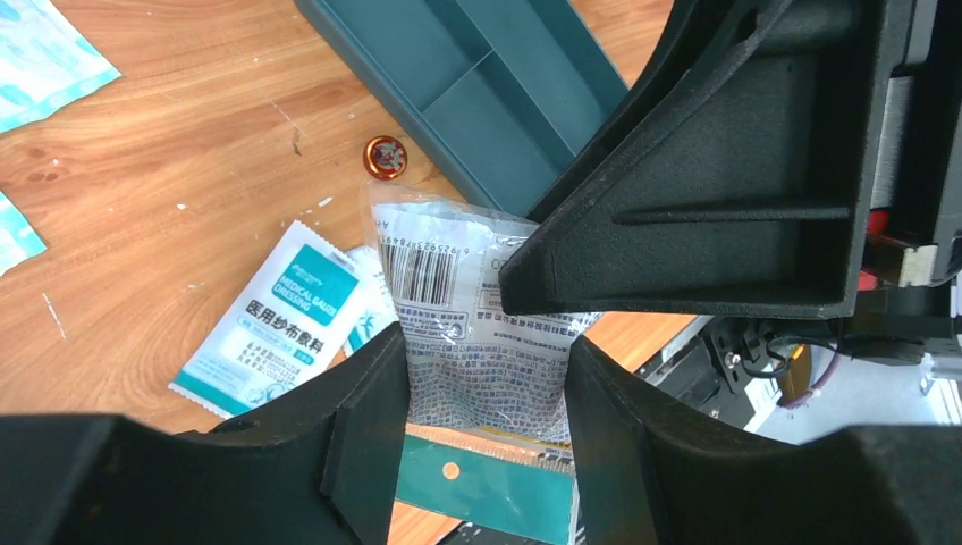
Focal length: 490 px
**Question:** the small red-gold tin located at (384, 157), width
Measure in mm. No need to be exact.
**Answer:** 25 millimetres.

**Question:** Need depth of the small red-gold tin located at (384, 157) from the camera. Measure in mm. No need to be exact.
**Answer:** 288 millimetres.

